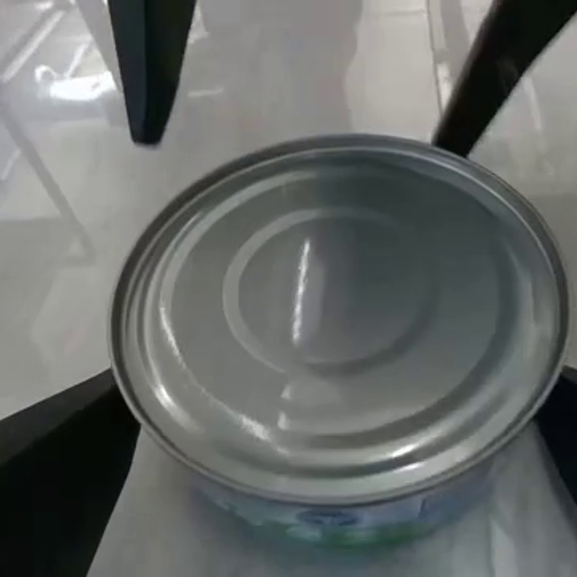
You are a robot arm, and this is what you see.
- What left/right and up/down correction puts the silver-topped can near (x=337, y=313) dead ahead of the jaws?
- Left 3 mm and up 21 mm
